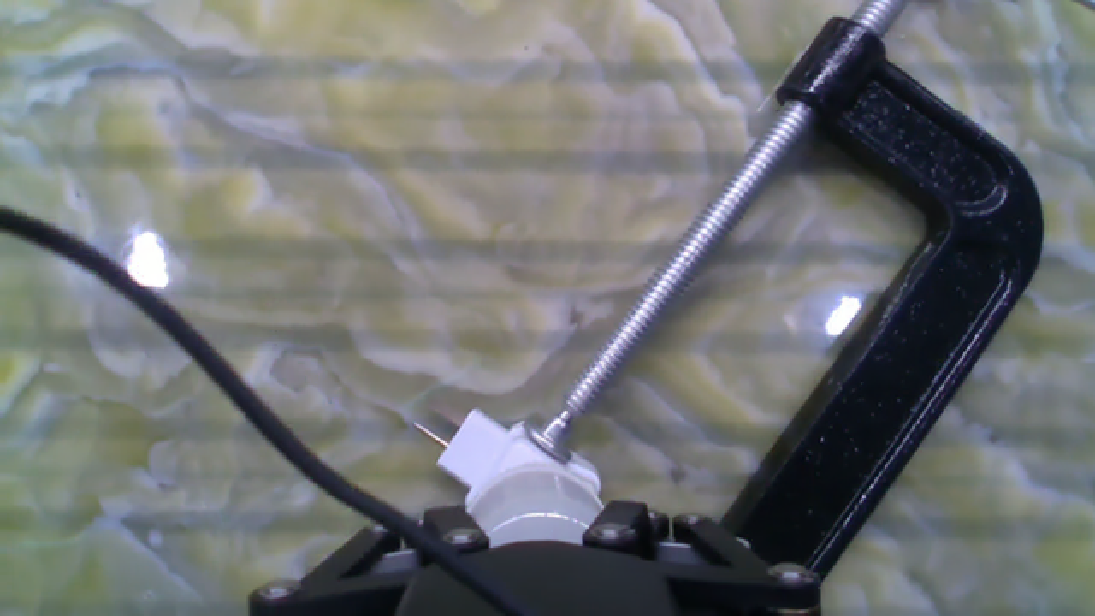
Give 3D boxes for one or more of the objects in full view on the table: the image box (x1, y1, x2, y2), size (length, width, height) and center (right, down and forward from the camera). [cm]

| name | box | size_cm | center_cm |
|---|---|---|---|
| black metal C-clamp | [720, 19, 1044, 575] | [22.1, 11.5, 2.8] | [14.5, 0.1, 32.5] |

